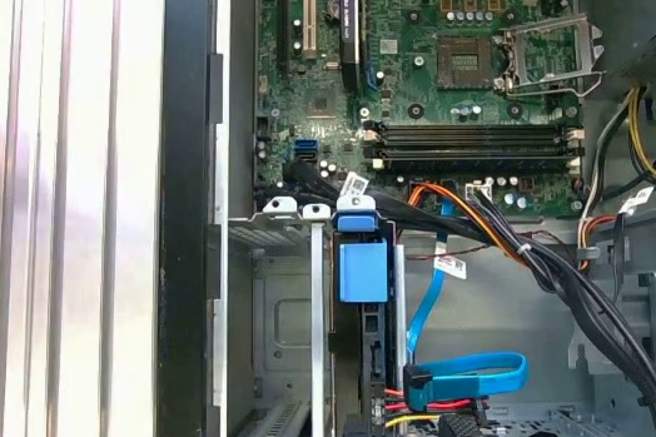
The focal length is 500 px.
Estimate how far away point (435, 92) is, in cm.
37.4
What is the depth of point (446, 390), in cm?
22.7
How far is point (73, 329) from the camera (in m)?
0.371
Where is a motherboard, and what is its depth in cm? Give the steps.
Location: (417, 59)
Edge pixels: (258, 73), (593, 78)
Span in pixels = √((593 - 258)² + (78 - 73)²) = 335 px
True span ≈ 24.6 cm
Depth = focal length × true span / span in pixels = 500 × 24.6 / 335 = 36.7 cm
